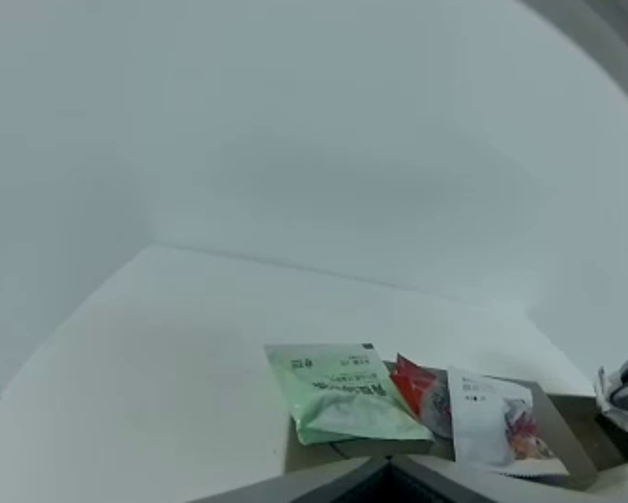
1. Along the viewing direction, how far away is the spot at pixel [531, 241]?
479 millimeters.
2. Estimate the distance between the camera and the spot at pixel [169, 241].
489 millimeters.
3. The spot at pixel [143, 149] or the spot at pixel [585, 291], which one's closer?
The spot at pixel [143, 149].
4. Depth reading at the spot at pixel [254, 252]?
497 millimeters.
